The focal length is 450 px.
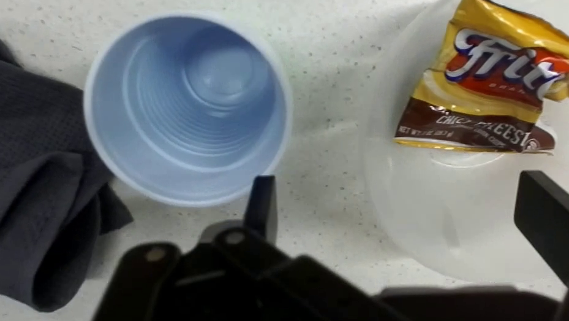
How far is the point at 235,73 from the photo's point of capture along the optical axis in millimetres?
321

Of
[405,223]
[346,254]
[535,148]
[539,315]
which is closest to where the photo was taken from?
[539,315]

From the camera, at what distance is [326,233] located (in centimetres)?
37.8

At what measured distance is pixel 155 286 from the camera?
100 millimetres

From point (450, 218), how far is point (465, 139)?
79 millimetres

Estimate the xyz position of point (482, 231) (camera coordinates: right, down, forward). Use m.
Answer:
(0.158, 0.056, 0.350)

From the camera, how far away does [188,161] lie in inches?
9.75

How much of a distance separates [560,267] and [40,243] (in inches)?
12.13

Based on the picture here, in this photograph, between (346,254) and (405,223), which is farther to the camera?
(346,254)

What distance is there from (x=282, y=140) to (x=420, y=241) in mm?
185

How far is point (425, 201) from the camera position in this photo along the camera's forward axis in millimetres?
357

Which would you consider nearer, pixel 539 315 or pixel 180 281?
pixel 539 315

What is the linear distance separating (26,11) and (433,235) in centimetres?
33.8

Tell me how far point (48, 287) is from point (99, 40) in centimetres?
18.2

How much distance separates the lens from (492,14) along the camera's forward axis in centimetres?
24.2

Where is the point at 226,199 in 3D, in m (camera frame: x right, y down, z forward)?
(-0.029, 0.020, 0.229)

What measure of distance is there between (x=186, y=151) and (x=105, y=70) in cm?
6.7

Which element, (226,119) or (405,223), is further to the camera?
(405,223)

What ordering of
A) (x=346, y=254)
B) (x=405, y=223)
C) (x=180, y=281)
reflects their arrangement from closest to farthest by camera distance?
(x=180, y=281) → (x=405, y=223) → (x=346, y=254)

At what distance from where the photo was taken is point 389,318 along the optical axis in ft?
0.254

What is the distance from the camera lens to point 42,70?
1.081ft

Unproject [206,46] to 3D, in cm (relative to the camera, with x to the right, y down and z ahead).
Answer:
(-5.2, -7.6, 30.3)

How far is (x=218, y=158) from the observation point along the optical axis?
0.259m
